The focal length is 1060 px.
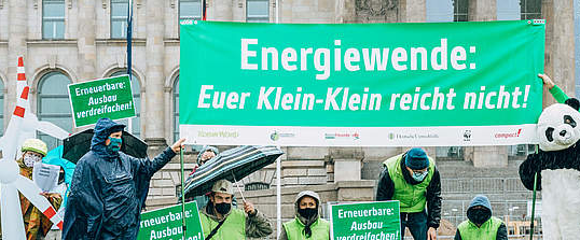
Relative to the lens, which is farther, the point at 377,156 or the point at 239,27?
the point at 377,156

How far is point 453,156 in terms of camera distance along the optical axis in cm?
4363

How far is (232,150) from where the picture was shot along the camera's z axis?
11.2 m

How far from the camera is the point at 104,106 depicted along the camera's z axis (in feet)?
54.3

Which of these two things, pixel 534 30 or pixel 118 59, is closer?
pixel 534 30

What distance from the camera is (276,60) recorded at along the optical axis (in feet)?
38.7

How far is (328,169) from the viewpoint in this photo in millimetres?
40847

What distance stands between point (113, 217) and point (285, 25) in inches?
120

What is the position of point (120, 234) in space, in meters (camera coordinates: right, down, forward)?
(-1.71, 1.15, 10.63)

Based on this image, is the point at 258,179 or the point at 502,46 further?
the point at 258,179

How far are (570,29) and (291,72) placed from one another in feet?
107

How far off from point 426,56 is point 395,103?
2.11ft

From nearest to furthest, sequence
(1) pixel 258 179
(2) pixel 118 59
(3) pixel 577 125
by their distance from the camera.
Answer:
1. (3) pixel 577 125
2. (1) pixel 258 179
3. (2) pixel 118 59

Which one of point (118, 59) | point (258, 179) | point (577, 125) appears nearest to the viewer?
point (577, 125)

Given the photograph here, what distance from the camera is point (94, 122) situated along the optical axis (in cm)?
1706

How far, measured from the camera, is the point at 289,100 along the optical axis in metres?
11.7

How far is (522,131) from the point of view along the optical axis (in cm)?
1165

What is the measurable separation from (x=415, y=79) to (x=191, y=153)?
96.1 ft

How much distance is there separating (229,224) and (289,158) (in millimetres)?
30156

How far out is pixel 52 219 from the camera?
30.2ft

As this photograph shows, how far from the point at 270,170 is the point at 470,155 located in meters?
8.95

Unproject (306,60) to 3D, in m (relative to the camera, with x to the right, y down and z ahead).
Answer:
(0.19, -0.66, 11.81)

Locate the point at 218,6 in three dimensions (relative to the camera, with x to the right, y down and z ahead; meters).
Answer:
(-3.04, -4.80, 45.14)
